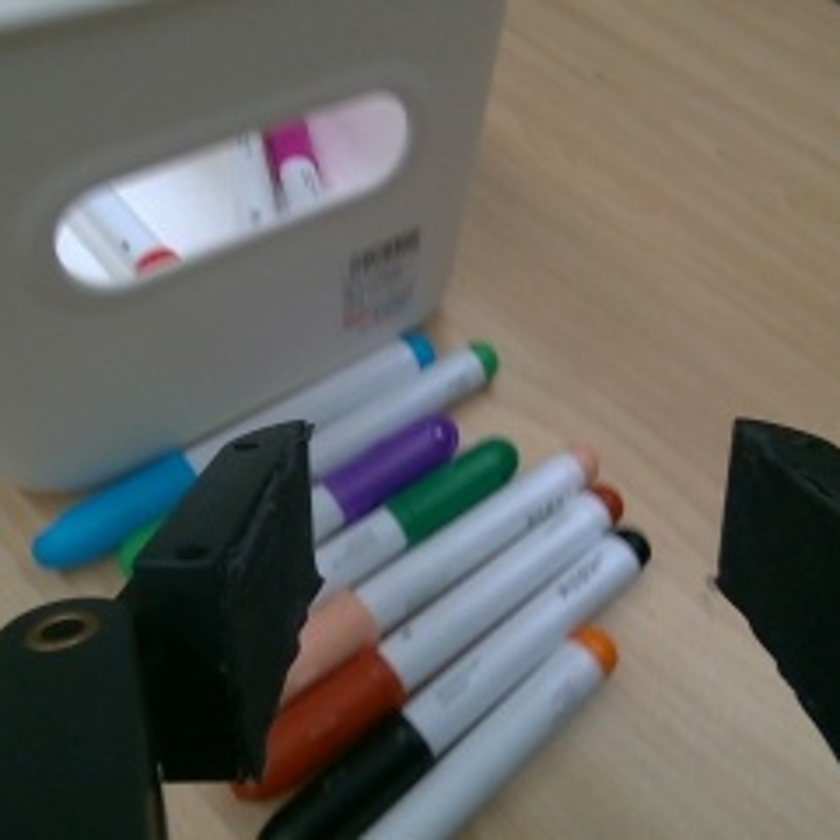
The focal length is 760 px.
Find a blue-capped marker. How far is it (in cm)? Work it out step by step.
Location: (138, 498)
Edges: (40, 558), (426, 336)
Size in the image = √((426 − 40)² + (558 − 336)²) = 445 px
Actual size ≈ 13.3 cm
Depth = focal length × actual size ÷ size in the image = 760 × 13.3 ÷ 445 = 22.7 cm
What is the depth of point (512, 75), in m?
0.37
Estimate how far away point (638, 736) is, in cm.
21.1
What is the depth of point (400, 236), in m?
0.21
